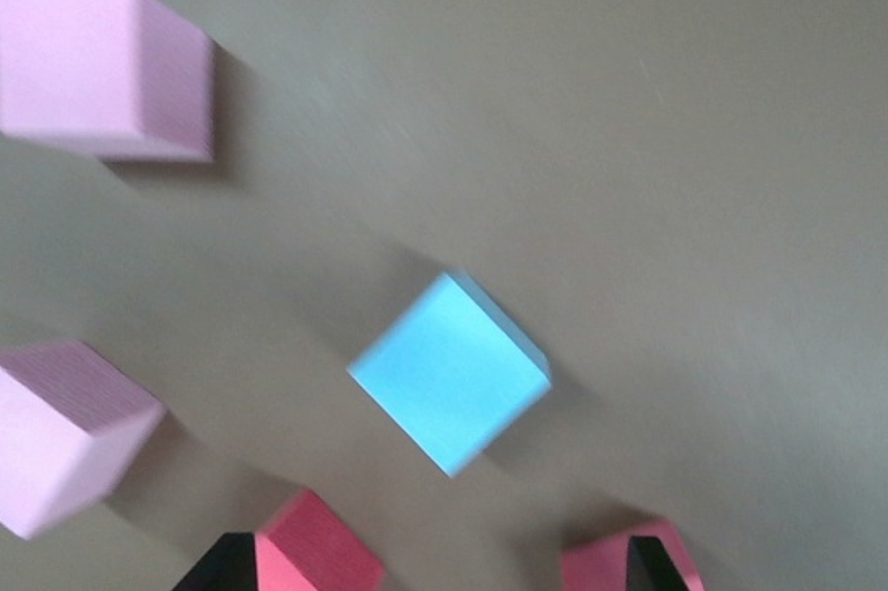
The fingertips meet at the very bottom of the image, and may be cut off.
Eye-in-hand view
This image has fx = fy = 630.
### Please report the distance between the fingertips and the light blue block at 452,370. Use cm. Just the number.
10.4

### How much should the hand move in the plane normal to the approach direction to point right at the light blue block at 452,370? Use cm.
left by 0.2; up by 3.8

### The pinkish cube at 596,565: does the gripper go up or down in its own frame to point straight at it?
down

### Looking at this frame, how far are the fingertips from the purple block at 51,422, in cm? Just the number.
21.3

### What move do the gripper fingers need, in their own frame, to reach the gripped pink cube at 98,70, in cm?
left by 14.8; up by 16.2; forward by 10.7

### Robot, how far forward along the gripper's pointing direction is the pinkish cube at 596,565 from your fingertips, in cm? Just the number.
13.3

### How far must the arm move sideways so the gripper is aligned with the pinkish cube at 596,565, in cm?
right by 6.6

